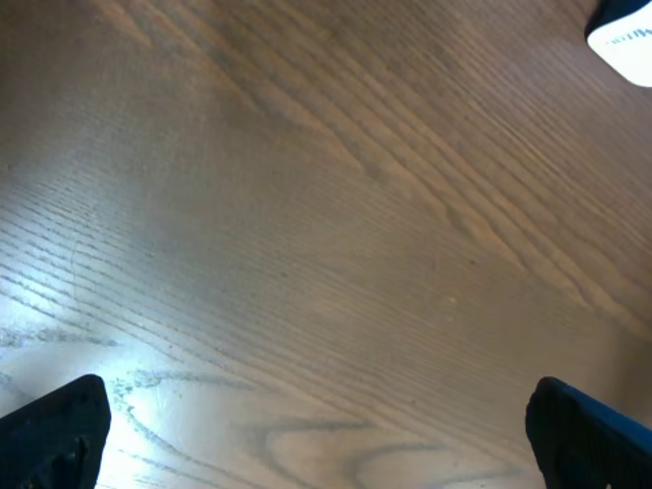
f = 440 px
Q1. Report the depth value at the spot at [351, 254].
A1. 33.6 cm

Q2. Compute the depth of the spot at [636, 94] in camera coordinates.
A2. 39.1 cm

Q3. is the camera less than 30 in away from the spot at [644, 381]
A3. Yes

